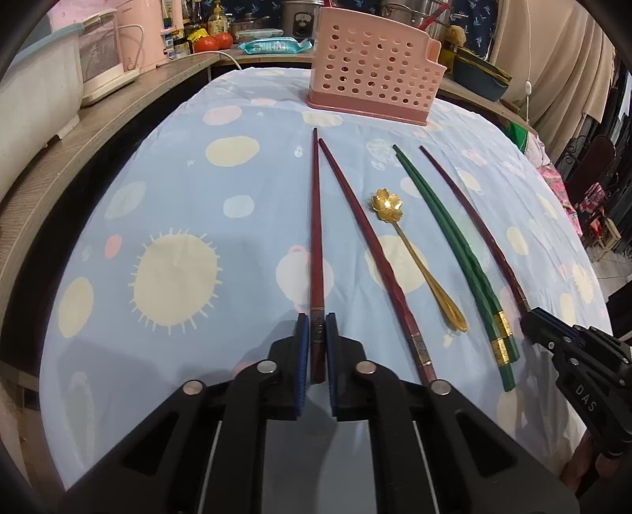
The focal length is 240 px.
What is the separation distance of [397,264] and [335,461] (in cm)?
12.5

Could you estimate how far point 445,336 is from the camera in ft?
0.42

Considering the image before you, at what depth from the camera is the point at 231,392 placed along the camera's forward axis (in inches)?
2.50

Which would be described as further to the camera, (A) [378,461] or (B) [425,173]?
(B) [425,173]

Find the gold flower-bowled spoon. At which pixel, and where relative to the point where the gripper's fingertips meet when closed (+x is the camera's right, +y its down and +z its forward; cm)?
[415, 257], offset (6.9, -3.4, 2.9)

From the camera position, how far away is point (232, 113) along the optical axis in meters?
0.25

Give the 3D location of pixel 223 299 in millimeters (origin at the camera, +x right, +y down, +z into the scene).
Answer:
(-52, 24, 128)

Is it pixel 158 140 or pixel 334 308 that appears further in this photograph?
pixel 158 140

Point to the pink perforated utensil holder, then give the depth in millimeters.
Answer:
(373,71), 236 millimeters

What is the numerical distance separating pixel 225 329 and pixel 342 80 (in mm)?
307

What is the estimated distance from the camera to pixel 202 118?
24.1 cm

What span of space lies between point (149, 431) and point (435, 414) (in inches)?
3.27

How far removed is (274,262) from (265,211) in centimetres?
4.3

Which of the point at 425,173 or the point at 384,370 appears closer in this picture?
the point at 384,370

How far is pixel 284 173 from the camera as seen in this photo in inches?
7.59

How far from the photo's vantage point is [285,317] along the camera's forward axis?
12.7 centimetres

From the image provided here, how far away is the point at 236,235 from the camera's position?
0.15m

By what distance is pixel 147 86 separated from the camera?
0.25m

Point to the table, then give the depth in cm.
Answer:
(166, 166), 18.8 cm

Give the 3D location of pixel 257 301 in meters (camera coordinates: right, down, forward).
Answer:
(-0.032, 0.025, 0.130)
